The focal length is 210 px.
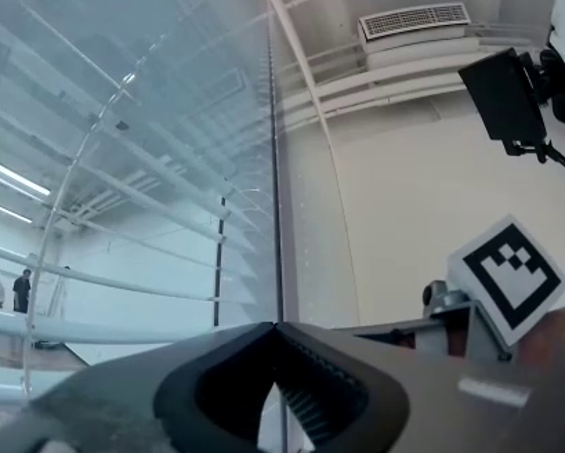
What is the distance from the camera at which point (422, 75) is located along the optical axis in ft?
4.152

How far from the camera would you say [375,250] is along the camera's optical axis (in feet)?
4.408

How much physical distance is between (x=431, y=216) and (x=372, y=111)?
3.559 feet

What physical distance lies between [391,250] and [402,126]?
1092 millimetres

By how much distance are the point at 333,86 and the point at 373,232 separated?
1066 mm

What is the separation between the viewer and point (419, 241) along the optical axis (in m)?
1.284

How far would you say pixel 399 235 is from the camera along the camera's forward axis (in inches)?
52.29

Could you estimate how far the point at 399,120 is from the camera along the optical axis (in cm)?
159.1

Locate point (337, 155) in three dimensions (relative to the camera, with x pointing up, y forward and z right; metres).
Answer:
(0.580, 1.642, 0.461)

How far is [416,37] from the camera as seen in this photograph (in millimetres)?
1066

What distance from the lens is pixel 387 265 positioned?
1.295 m

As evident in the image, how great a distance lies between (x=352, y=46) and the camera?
52.12 inches

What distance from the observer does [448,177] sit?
1337 millimetres

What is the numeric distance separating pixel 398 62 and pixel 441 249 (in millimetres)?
1356

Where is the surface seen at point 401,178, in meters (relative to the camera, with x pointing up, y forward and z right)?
(0.344, 1.443, 0.894)

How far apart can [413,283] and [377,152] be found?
1017 millimetres

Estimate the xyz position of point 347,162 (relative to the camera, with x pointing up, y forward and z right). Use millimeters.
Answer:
(508, 1600, 526)

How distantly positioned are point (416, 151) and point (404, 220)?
23.99 inches
